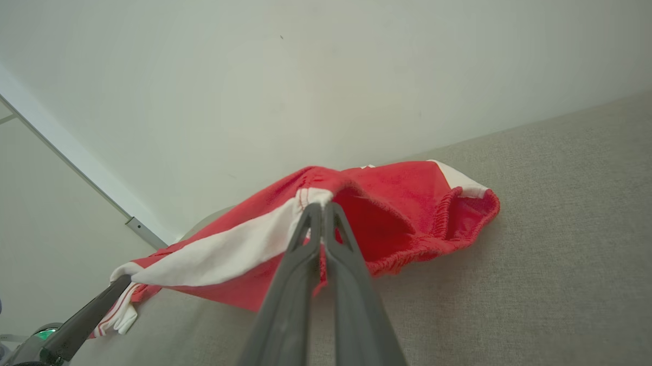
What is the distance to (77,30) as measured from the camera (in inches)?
24.54

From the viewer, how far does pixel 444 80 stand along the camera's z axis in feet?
1.526

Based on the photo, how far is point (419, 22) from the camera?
417 millimetres

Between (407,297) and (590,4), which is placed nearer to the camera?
(407,297)

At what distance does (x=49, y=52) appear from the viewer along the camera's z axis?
26.55 inches

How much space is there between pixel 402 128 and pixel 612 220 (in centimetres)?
41.8

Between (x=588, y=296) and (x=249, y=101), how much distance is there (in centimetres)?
63.3

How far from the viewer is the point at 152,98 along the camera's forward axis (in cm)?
69.9

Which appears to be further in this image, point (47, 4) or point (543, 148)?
point (47, 4)

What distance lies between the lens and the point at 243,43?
1.735 ft

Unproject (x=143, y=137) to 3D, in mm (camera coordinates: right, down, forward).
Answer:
(-563, -139, 815)

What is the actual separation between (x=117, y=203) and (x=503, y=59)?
4.316ft

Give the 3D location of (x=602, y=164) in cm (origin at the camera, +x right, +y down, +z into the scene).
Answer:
(20.5, -1.4, 18.4)

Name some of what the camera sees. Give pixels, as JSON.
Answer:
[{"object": "garment", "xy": [407, 205]}]

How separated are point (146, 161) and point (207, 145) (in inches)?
11.77

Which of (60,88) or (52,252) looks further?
(52,252)

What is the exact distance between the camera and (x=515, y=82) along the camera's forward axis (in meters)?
0.431

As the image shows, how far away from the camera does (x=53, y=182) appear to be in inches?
36.00
